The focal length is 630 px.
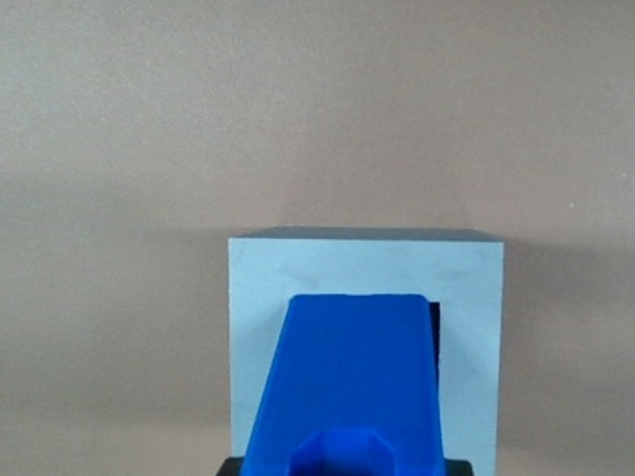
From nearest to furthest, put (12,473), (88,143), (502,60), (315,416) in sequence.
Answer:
1. (315,416)
2. (502,60)
3. (88,143)
4. (12,473)

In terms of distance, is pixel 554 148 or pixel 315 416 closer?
pixel 315 416

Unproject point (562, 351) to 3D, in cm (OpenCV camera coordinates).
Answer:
(11.3, 5.2, 27.6)

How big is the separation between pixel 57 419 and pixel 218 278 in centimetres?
10.6

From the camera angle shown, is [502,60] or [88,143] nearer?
[502,60]

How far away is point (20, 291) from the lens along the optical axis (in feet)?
1.008

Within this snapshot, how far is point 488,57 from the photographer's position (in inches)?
10.47

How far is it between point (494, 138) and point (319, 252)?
0.112 meters

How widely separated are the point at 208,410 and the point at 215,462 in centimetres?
2.6

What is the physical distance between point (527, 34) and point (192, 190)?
162 mm

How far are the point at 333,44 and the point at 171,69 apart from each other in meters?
0.072

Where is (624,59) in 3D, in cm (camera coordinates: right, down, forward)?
(13.2, -7.7, 25.8)

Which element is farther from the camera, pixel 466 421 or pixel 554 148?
pixel 554 148

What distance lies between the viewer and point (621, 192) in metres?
0.264

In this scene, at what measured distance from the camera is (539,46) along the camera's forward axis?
0.262 m

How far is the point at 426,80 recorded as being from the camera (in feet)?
0.888

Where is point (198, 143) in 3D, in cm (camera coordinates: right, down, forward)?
(-5.1, -4.1, 28.7)

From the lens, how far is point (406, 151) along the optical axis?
27.5cm

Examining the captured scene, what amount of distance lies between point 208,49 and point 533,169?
5.95 inches

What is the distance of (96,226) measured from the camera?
29.8 centimetres

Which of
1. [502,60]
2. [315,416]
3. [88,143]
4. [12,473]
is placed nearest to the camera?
[315,416]

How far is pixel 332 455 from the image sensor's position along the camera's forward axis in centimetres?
14.0

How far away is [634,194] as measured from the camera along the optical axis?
26.3 centimetres
